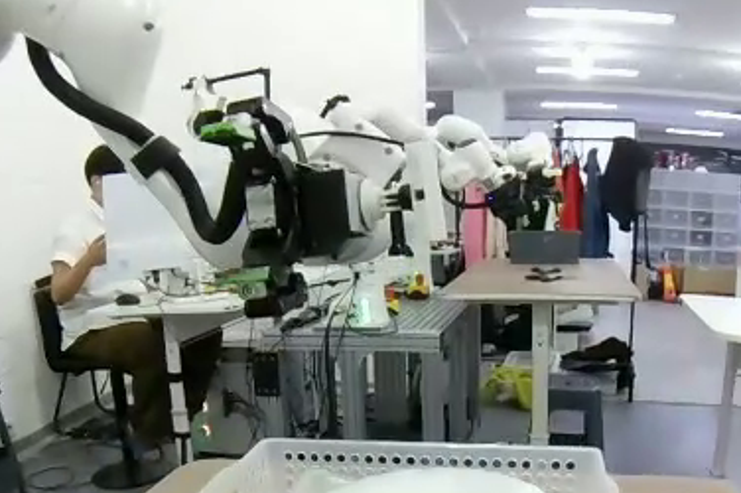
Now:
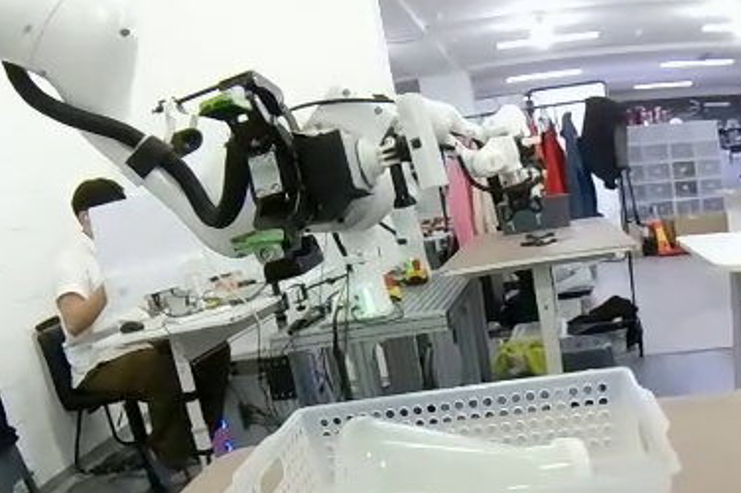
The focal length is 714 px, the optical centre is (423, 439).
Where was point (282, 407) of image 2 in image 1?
[264, 402]
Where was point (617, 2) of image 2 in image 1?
[662, 45]
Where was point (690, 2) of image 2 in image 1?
[734, 56]
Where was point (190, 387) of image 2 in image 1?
[175, 369]
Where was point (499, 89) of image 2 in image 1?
[531, 113]
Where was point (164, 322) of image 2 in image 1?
[160, 300]
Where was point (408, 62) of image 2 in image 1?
[445, 72]
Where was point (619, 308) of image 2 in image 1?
[615, 350]
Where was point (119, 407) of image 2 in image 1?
[104, 374]
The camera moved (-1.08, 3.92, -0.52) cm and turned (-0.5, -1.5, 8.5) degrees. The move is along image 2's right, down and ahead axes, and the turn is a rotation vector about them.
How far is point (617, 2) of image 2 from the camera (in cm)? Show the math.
Match in image 1: (662, 45)
Lens distortion: too large to triangulate
Estimated depth: about 467.5 cm
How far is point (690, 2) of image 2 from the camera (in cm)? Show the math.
Match in image 1: (734, 56)
Lens distortion: too large to triangulate
Estimated depth: about 461.9 cm
